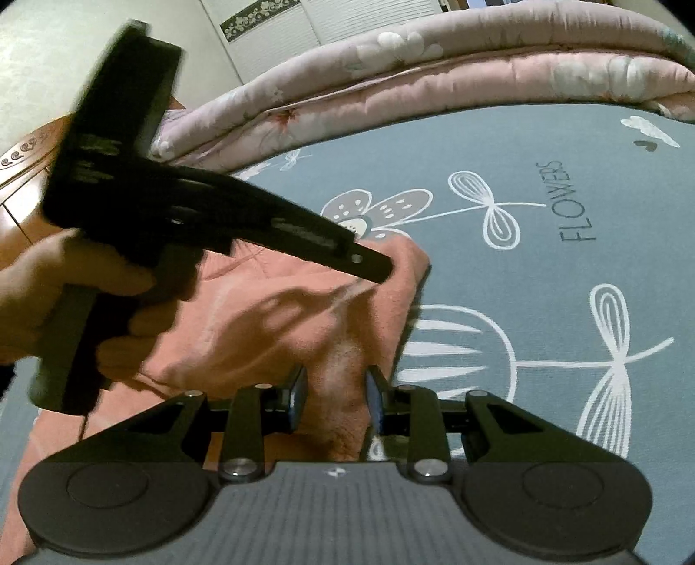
<question>nearer the camera? the coral-pink garment seen at (278, 330) or point (191, 415)</question>
<answer>point (191, 415)</answer>
<question>Identify whichever of point (161, 79) and point (386, 317) lies farther from the camera.</question>
<answer>point (386, 317)</answer>
<question>Could you estimate how far point (203, 116) is from the camera? (in inches) No need to be exact. Number only.</question>
<answer>27</answer>
